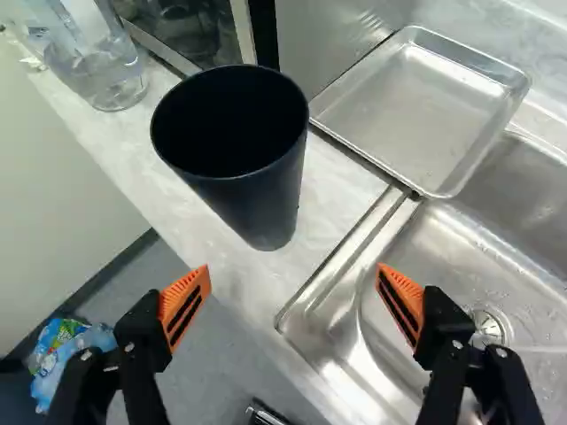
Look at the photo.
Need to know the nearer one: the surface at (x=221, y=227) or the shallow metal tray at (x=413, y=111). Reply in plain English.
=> Checking the surface at (x=221, y=227) against the shallow metal tray at (x=413, y=111), the one with less depth is the surface at (x=221, y=227).
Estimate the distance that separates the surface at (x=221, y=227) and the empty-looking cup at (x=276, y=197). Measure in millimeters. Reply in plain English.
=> The direct distance between the surface at (x=221, y=227) and the empty-looking cup at (x=276, y=197) works out to 155 mm.
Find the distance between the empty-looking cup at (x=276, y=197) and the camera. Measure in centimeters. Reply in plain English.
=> Looking through the camera, the empty-looking cup at (x=276, y=197) is about 13.1 cm away.
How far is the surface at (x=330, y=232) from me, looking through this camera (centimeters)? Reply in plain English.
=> The distance between the lens and the surface at (x=330, y=232) is 25.4 cm.
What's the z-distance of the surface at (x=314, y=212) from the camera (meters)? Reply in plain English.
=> Measured from the camera, the surface at (x=314, y=212) is 0.264 m away.
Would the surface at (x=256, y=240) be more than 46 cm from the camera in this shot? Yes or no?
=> no
